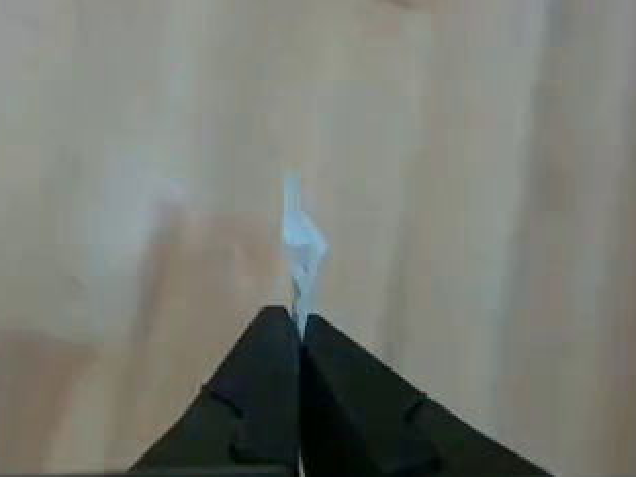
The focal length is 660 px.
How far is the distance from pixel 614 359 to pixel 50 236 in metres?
0.216

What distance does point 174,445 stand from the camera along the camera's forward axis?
0.208ft

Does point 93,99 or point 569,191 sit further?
point 569,191

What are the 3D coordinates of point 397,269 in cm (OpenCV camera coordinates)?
(2.7, 1.1, 23.9)

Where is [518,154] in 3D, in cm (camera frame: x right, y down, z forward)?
(7.5, -3.2, 26.1)

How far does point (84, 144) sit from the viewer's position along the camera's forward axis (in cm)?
20.1

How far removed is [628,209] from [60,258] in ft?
0.718

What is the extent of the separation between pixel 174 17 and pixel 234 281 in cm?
9.0

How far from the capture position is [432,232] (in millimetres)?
245

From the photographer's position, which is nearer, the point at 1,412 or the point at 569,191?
the point at 1,412

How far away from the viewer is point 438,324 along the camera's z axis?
0.244 m

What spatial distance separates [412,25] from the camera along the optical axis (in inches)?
9.74

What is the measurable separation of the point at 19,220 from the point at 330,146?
0.348ft

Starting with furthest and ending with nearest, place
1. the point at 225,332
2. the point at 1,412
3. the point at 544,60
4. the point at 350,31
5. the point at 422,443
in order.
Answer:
the point at 544,60 → the point at 350,31 → the point at 225,332 → the point at 1,412 → the point at 422,443

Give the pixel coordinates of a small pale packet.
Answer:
(299, 242)

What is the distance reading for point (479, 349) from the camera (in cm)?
25.0

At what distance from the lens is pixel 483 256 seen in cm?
25.3

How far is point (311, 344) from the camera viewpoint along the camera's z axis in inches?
3.62
